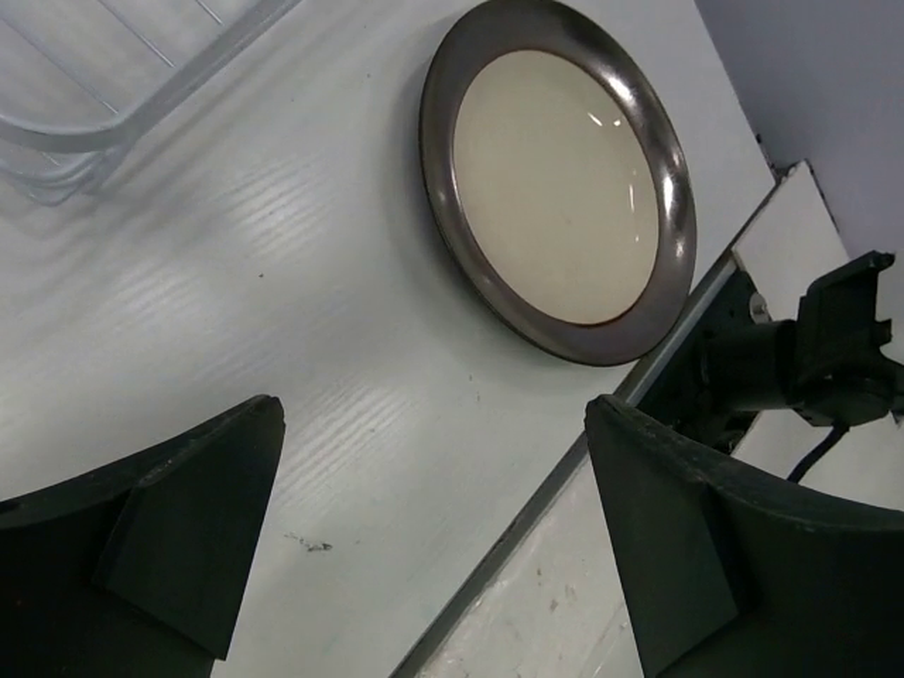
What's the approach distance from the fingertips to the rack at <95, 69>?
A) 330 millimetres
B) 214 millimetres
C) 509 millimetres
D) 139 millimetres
D
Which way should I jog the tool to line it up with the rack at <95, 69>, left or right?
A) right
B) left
B
